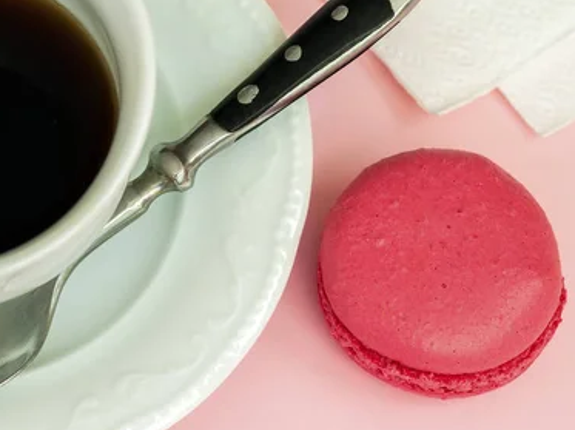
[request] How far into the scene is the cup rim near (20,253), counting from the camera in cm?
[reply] 25.3 cm
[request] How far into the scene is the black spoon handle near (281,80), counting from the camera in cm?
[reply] 29.1 cm
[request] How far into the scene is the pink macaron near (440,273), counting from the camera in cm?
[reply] 30.3 cm
